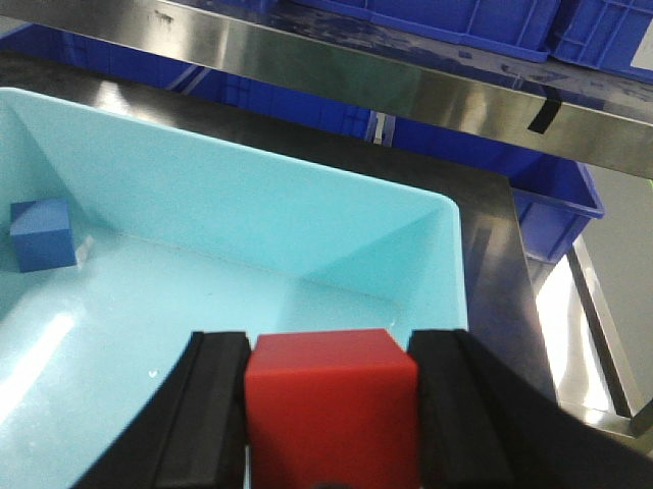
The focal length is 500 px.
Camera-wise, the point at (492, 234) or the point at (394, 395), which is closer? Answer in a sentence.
From the camera's viewpoint, the closer of the point at (492, 234) and the point at (394, 395) is the point at (394, 395).
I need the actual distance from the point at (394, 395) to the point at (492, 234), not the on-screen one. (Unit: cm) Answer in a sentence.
Taking depth into account, the point at (394, 395) and the point at (492, 234) are 42.7 centimeters apart.
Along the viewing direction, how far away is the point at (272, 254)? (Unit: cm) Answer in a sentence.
The point at (272, 254) has a depth from the camera of 38.7 centimeters.
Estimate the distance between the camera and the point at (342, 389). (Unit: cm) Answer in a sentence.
The point at (342, 389) appears at a camera distance of 9.5 centimeters.
